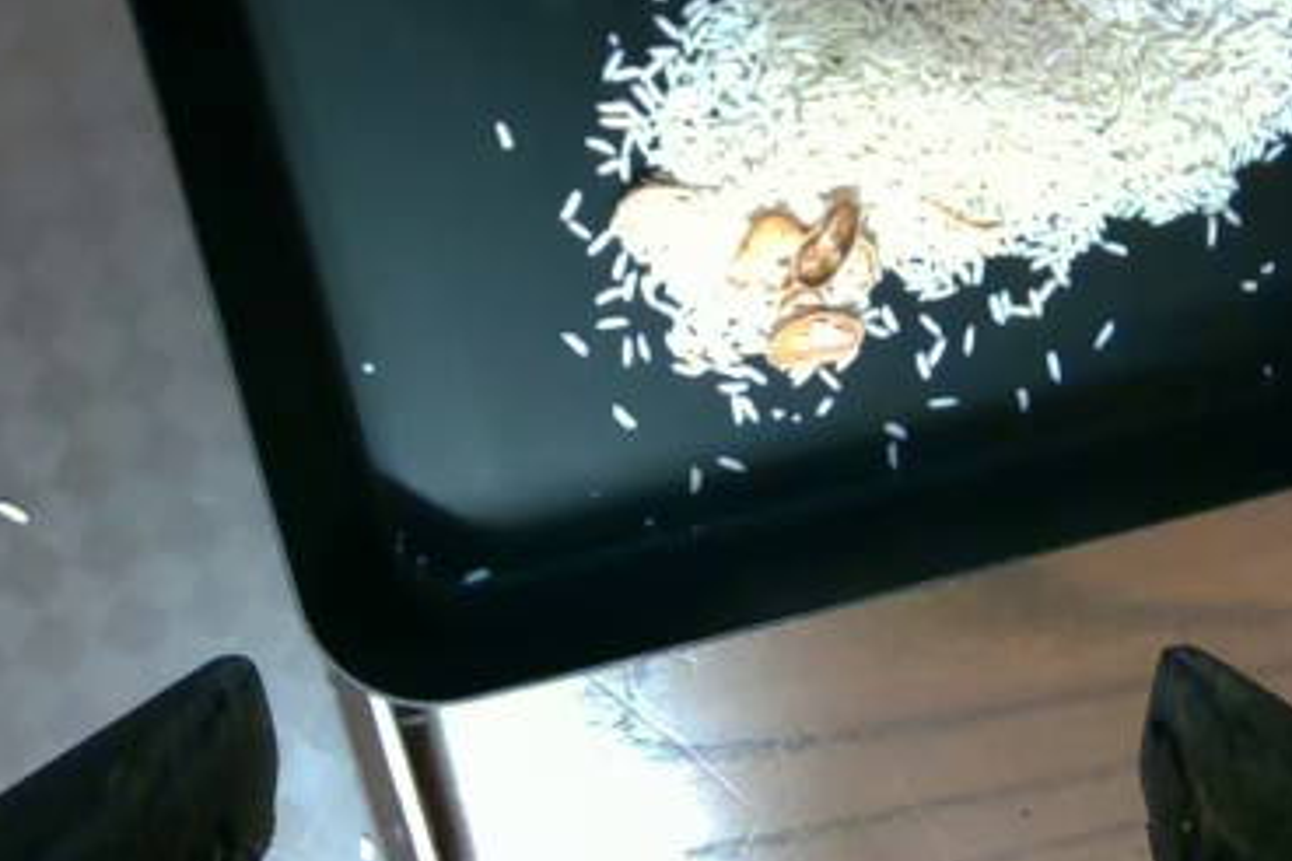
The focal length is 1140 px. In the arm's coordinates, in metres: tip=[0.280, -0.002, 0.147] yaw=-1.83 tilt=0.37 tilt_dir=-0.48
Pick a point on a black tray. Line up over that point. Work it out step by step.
Black tray: pixel (351, 29)
Going straight down, the gripper lands at: (627, 449)
Error right in the picture ~ -0.058 m
Error up in the picture ~ 0.089 m
Picture right, in the arm's axes = (cos(yaw), sin(yaw)) = (cos(-1.83), sin(-1.83)) = (-0.256, -0.967)
Picture up, in the arm's axes = (-sin(yaw), cos(yaw)) = (0.967, -0.256)
Move = error right * picture right + error up * picture up = -0.058 * (-0.256, -0.967) + 0.089 * (0.967, -0.256) = (0.101, 0.033) m
Goal = tip + move = (0.280, -0.002) + (0.101, 0.033) = (0.381, 0.031) m
Distance to move = sqrt(0.101**2 + 0.033**2) = 0.106 m
Lined up to begin with (within 0.02 m)? 0.106 >= 0.02, so no
